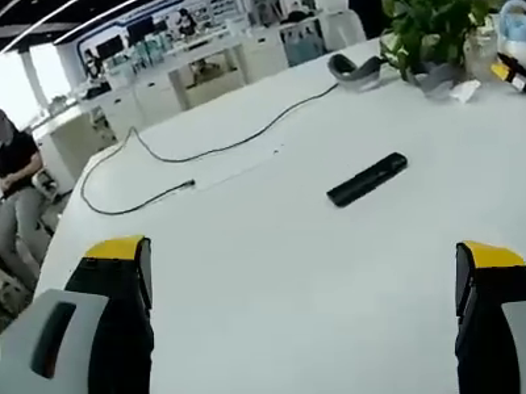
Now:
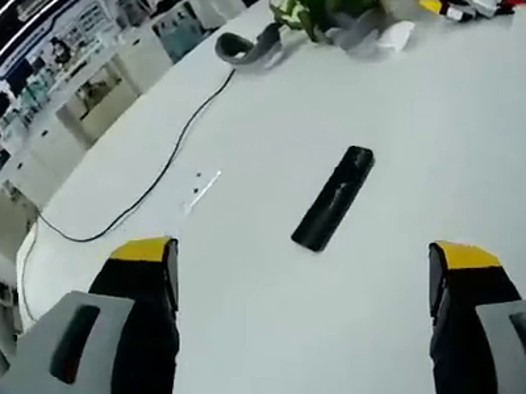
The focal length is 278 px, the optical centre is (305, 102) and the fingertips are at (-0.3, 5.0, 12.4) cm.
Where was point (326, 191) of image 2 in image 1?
[365, 173]
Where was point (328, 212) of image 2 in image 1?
[360, 186]
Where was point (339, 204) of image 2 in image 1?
[370, 183]
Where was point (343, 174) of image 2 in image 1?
[382, 166]
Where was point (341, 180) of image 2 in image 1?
[379, 170]
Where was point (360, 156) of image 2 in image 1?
[398, 161]
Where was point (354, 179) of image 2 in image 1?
[388, 172]
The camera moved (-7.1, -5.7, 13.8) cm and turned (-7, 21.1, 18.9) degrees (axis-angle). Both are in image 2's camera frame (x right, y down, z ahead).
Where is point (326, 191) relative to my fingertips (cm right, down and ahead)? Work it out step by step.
In image 1: (365, 173)
Lens distortion: small
Without the rotation = (365, 173) rotated by (7, -21.1, -18.9) degrees = (276, 131)
Parallax in y = 131 - 191 = -60 px
Pixels from centre = 131 - 102 = 29 px
Depth = (focal length * move down - pixels from centre * move ahead) / parallax = (278 * (-5.7) - 29 * 13.8) / (-60) = (-1584.6 - 400.2) / (-60) = -1984.8 / (-60) = 33.1 cm
Right of the camera: about 2.6 cm
Down from the camera: about 10.9 cm
From the fingertips = (right, down, depth) - fingertips = (2.6, 10.9, 33.1) - (-0.3, 5.0, 12.4) = (2.9, 5.9, 20.7) cm
Between the fingers? no
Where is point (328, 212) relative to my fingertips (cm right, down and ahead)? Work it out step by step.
In image 1: (360, 186)
Lens distortion: small
Without the rotation = (360, 186) rotated by (7, -21.1, -18.9) degrees = (276, 144)
Parallax in y = 144 - 212 = -68 px
Pixels from centre = 144 - 102 = 42 px
Depth = (focal length * move down - pixels from centre * move ahead) / parallax = (278 * (-5.7) - 42 * 13.8) / (-68) = (-1584.6 - 579.6) / (-68) = -2164.2 / (-68) = 31.8 cm
Right of the camera: about 2.7 cm
Down from the camera: about 13.3 cm
From the fingertips = (right, down, depth) - fingertips = (2.7, 13.3, 31.8) - (-0.3, 5.0, 12.4) = (3.0, 8.3, 19.4) cm
Between the fingers? no
